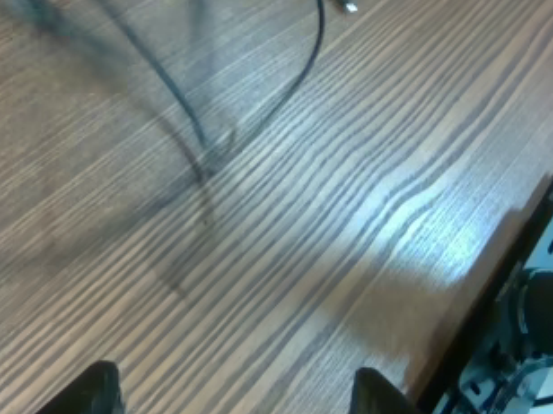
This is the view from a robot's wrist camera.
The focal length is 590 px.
> Is the surface at (54, 294) or the surface at (184, 180) the nearer one?
surface at (54, 294)
> how far the surface at (54, 294) from the surface at (184, 180)
Give it in cm. A rough figure will do. Just the number.
10
> Is the surface at (401, 413) in front of the surface at (76, 264), as seen from the camera?
Yes.
> Tell me the distance from the viewpoint to the surface at (307, 233). Give it in cm. A rough figure will do. Just the number.
40
